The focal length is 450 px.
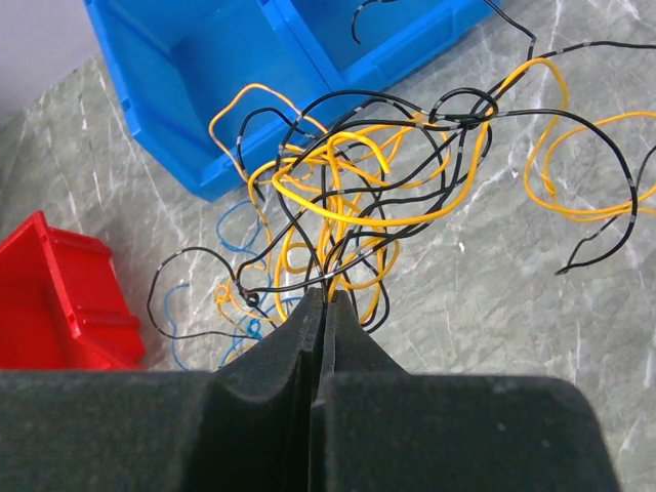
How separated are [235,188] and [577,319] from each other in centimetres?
30.8

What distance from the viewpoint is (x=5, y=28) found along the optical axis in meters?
0.520

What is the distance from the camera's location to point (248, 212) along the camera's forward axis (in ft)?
1.434

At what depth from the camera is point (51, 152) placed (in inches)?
22.29

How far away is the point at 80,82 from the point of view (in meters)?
0.573

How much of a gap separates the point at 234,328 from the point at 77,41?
1.382 feet

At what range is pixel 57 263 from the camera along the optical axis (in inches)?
16.05

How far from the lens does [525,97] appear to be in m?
0.361

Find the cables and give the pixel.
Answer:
(363, 195)

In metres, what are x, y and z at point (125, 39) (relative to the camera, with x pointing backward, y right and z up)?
(-0.428, -0.193, 0.197)

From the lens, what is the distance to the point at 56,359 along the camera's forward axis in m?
0.479

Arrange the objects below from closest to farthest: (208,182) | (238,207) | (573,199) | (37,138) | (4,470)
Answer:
(4,470) < (573,199) < (208,182) < (238,207) < (37,138)

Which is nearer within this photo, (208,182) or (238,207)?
(208,182)

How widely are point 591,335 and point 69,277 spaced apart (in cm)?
43.9

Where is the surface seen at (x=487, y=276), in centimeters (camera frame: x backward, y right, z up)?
(-34.3, 12.5, -2.4)

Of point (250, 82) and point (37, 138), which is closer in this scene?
point (250, 82)

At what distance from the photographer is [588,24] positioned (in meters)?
0.354

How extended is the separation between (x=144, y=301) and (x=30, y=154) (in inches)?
11.26

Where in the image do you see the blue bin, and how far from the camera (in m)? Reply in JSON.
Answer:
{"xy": [199, 72], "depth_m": 0.496}
